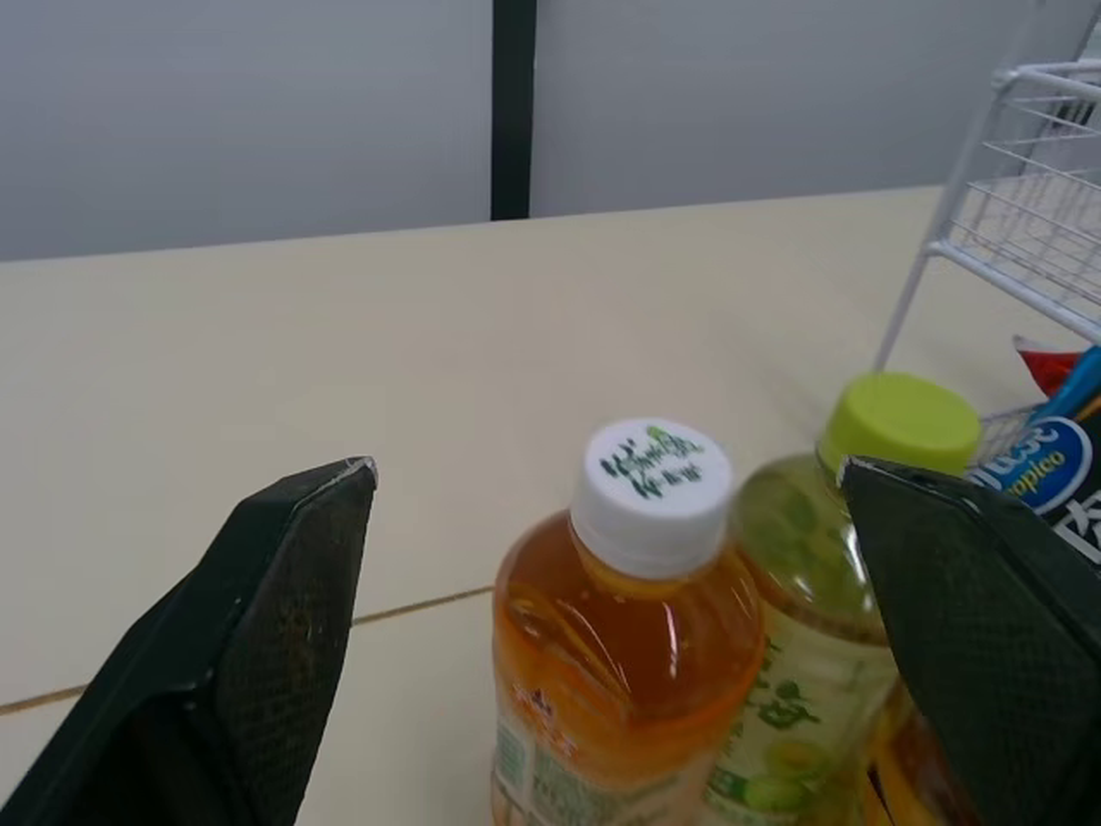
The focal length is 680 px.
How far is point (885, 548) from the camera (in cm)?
9.2
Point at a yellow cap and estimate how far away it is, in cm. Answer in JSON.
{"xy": [897, 417], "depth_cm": 13.8}
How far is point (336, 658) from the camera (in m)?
0.083
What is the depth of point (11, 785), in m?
0.217
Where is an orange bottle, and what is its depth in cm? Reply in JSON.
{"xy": [628, 641], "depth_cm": 13.2}
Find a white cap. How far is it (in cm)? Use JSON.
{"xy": [651, 499], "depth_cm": 12.0}
